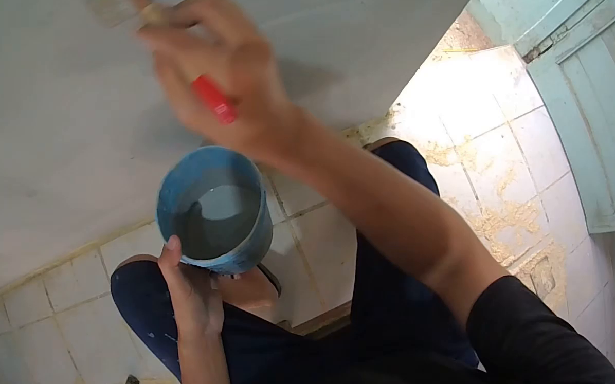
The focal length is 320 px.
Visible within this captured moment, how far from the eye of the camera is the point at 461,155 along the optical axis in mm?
977

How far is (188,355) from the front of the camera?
1.068ft

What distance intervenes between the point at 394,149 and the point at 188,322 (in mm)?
322

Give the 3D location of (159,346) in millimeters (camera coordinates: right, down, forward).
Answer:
(-203, 216, 367)

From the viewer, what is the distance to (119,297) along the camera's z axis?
1.221 ft

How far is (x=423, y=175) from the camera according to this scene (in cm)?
38.5

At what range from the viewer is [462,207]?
3.124ft

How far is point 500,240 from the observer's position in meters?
0.94

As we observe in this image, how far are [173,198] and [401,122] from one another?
0.80 metres

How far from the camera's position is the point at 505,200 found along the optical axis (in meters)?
0.96

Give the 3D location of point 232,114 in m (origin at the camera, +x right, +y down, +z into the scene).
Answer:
(-0.047, -0.050, 0.193)

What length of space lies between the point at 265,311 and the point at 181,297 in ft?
1.57

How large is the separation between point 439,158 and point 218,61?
932 millimetres

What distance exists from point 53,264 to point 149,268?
2.568ft

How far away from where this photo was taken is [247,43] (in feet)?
0.62

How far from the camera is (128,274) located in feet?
1.23

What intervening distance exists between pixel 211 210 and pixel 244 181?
66 millimetres

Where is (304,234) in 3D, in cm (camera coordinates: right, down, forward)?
(-0.7, 12.1, 89.8)
